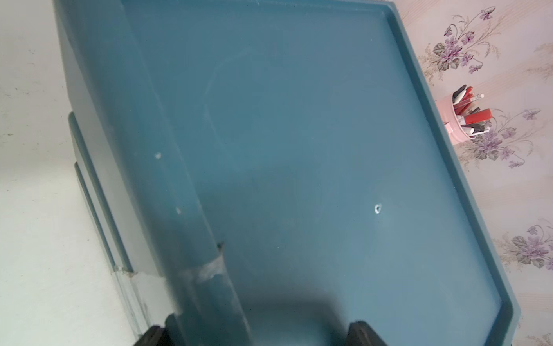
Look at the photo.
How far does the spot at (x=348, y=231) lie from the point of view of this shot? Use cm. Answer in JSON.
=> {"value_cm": 11.7}
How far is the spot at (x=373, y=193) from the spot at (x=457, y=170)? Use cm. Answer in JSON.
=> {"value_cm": 8.4}
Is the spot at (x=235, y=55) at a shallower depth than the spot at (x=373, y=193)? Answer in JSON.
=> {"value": true}
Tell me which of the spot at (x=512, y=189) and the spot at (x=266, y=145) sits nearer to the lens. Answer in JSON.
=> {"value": "spot at (x=266, y=145)"}
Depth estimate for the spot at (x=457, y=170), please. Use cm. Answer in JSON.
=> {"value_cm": 18.0}
